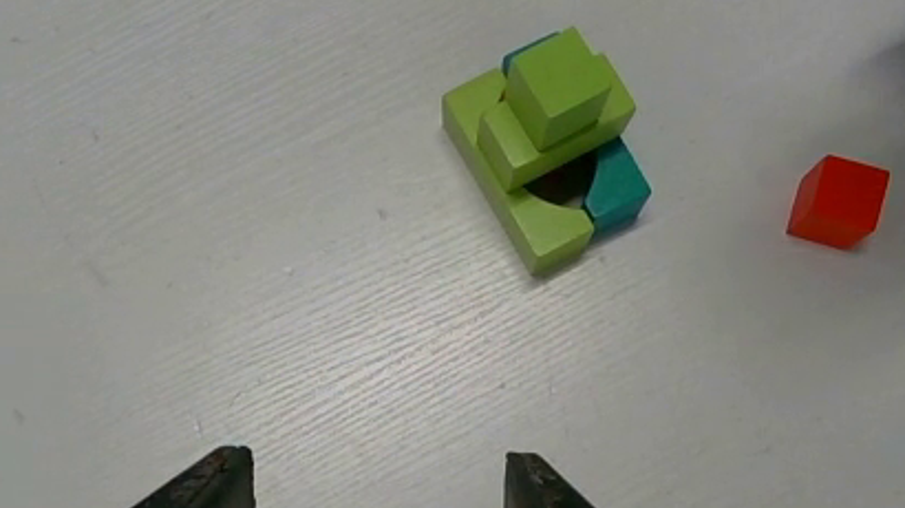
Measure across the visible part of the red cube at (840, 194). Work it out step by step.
Actual size ≈ 3.2 cm
Opposite edges: (827, 243), (850, 160)
Size in pixels = √((850 - 827)² + (243 - 160)²) = 86 px
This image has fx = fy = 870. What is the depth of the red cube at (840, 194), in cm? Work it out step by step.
Distance = focal length × actual size / size in pixels = 870 × 3.2 / 86 = 32.4 cm
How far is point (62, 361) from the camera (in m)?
0.35
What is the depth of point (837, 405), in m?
0.33
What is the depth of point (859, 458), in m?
0.33
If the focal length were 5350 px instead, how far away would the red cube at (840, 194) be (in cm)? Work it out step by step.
Distance = focal length × actual size / size in pixels = 5350 × 3.2 / 86 = 199.1 cm
